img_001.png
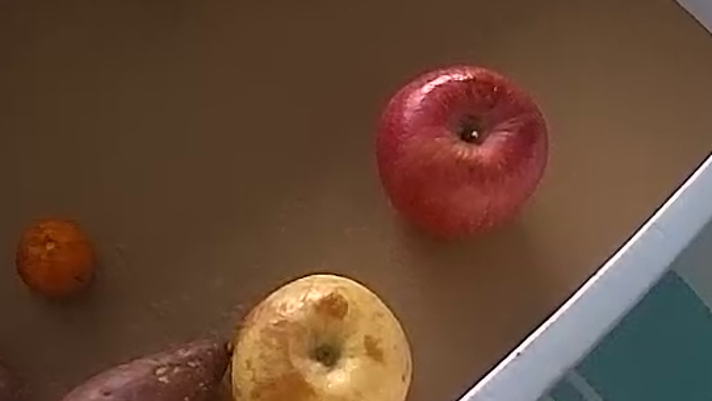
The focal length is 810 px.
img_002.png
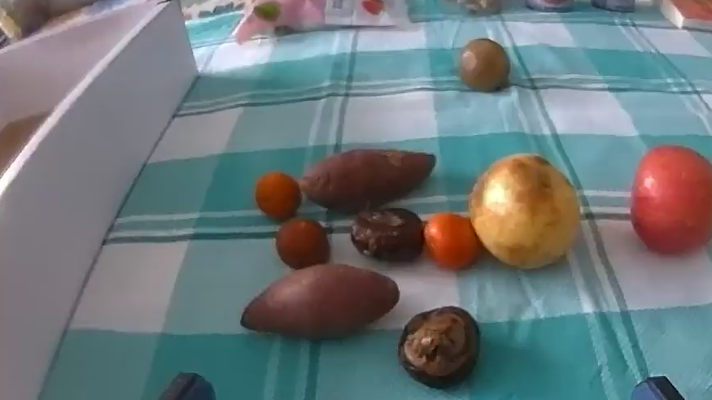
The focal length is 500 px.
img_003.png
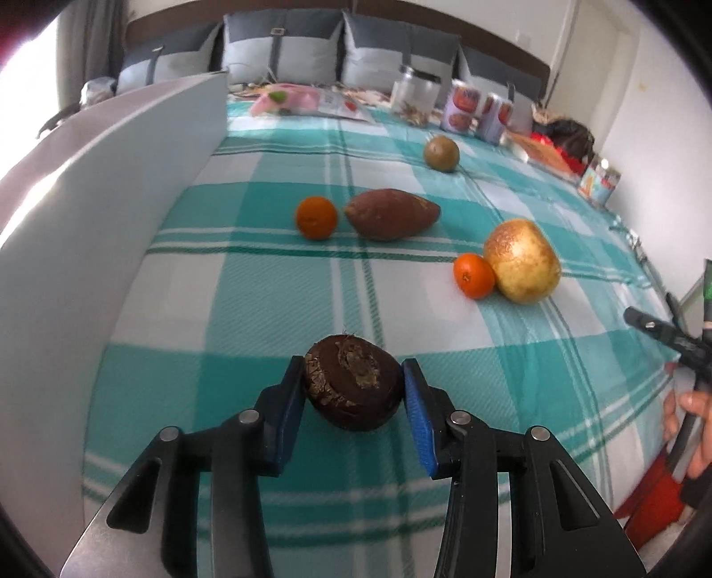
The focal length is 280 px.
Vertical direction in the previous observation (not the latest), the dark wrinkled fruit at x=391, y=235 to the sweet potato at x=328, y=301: down.
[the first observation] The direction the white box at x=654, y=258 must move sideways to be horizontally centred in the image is left.
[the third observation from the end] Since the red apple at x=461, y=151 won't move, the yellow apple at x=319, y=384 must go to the right in the image to meet it.
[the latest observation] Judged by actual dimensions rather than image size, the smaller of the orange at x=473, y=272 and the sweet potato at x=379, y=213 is the orange.
